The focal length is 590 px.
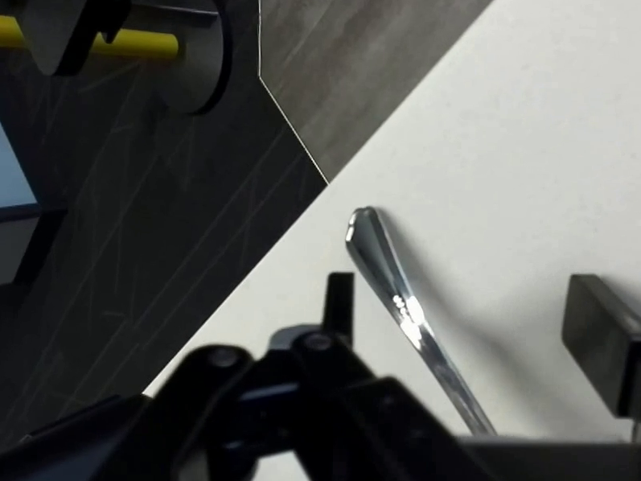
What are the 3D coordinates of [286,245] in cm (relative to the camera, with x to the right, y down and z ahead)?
(-1.4, 0.2, 24.8)

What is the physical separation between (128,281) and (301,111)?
3.672 ft

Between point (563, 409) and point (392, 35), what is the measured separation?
116.7 centimetres

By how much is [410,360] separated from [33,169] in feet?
9.01

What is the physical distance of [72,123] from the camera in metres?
2.29

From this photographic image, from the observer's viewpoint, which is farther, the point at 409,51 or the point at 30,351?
the point at 30,351

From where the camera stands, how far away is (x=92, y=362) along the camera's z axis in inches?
101.18

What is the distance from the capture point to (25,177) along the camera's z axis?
100.92 inches

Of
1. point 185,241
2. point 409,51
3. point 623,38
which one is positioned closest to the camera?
point 623,38

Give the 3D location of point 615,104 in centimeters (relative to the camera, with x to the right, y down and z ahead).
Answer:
(7.8, -3.6, 15.3)

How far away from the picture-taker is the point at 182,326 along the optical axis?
6.663 ft

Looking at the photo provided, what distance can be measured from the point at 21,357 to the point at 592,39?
3.46 metres

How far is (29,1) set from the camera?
37.6cm

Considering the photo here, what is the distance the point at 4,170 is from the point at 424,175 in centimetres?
268.3

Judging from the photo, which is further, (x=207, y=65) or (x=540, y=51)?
(x=207, y=65)

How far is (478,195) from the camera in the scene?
184 millimetres

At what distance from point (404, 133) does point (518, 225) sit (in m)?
0.05

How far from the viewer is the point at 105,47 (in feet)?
4.89

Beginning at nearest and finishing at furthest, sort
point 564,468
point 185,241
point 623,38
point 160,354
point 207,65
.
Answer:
point 564,468 → point 623,38 → point 207,65 → point 185,241 → point 160,354

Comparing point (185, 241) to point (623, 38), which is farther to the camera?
point (185, 241)

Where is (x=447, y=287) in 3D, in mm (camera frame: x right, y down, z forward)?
(43, 16, 198)

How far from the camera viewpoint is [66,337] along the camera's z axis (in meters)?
2.71

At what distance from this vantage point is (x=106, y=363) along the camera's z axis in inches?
97.52
